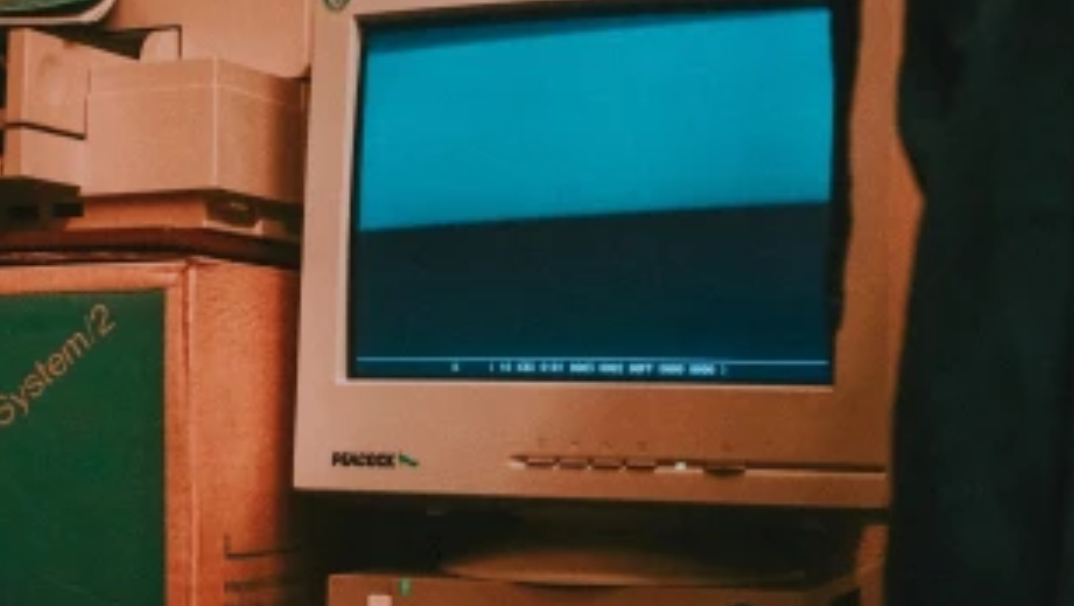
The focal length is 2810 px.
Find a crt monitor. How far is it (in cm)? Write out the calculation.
Pixel: (599, 229)
Endpoints: (306, 264), (907, 194)
Size in the image = √((907 - 306)² + (264 - 194)²) = 605 px
Real size ≈ 37.6 cm
Depth = focal length × real size / size in the image = 2810 × 37.6 / 605 = 174.6 cm
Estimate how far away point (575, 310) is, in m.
1.746
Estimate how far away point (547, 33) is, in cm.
177.8
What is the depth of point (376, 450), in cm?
177.6
